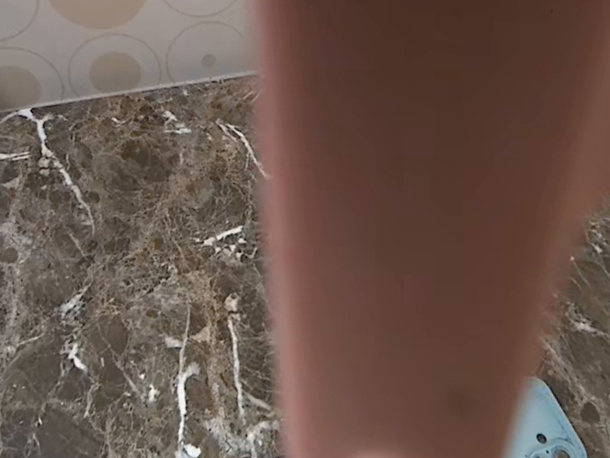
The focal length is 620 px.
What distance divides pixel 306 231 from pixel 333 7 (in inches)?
0.59

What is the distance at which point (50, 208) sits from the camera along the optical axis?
60.5 cm

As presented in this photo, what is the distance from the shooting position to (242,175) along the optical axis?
2.094 feet

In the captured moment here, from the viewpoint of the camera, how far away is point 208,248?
0.58m

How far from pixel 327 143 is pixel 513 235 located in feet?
0.05

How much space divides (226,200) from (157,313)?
0.424 feet

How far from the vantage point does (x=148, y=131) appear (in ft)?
2.22

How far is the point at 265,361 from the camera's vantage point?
0.51 meters

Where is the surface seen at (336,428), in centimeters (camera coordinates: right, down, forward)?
(0.3, 1.5, 5.3)

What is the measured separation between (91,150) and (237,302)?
236 millimetres

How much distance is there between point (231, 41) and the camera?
0.78 meters

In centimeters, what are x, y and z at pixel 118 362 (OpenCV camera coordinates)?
(-14.0, 9.4, 50.8)

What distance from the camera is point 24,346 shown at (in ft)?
1.69

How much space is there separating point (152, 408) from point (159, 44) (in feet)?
1.42

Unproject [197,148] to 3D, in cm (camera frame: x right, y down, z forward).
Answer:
(-10.8, -8.2, 66.2)

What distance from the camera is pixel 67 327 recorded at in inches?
20.71

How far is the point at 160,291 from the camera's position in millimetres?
549
